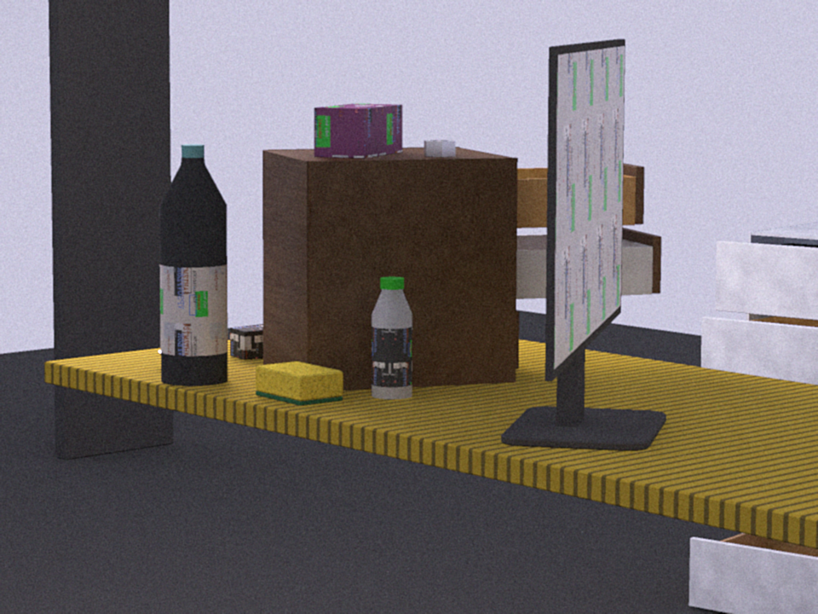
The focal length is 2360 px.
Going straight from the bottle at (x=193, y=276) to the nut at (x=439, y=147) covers 0.36 metres.
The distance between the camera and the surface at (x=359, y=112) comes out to 3.05 metres.
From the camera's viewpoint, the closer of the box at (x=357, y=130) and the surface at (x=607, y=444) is the surface at (x=607, y=444).
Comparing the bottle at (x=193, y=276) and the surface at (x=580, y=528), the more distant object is the surface at (x=580, y=528).
